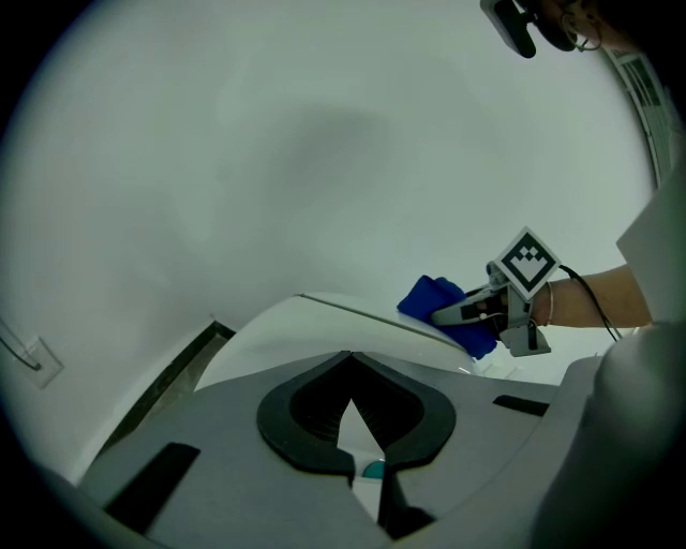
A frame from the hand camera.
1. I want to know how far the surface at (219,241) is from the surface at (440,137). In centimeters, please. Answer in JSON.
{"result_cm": 72.7}
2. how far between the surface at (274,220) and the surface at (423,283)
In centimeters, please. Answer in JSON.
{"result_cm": 40.8}
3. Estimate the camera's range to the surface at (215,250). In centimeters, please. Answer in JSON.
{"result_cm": 48.4}
